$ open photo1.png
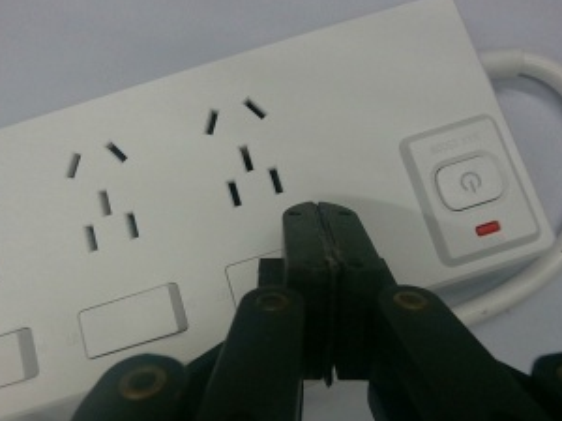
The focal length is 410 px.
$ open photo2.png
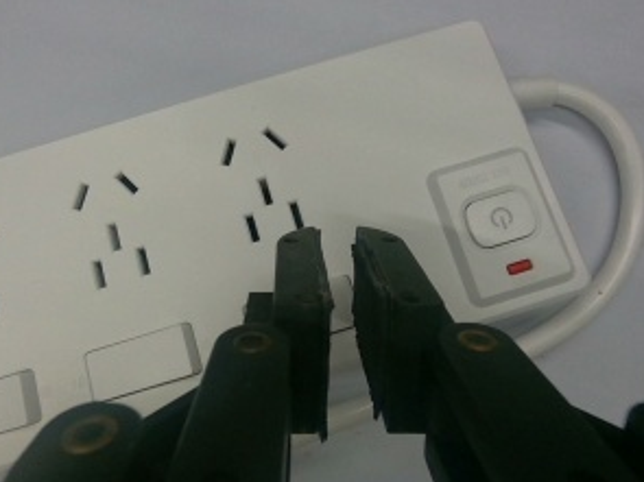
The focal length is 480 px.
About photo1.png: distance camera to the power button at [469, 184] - 11.3 centimeters
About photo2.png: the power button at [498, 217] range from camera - 12.9 centimeters
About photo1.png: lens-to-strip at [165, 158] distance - 12.2 centimeters
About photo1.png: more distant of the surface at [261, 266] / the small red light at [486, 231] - the small red light at [486, 231]
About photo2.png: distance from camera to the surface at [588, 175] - 16.0 centimeters
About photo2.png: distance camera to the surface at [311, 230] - 9.8 centimeters
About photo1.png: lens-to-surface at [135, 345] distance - 11.3 centimeters
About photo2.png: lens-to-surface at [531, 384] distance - 6.3 centimeters
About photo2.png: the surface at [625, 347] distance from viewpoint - 14.9 centimeters
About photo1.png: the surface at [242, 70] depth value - 12.6 centimeters
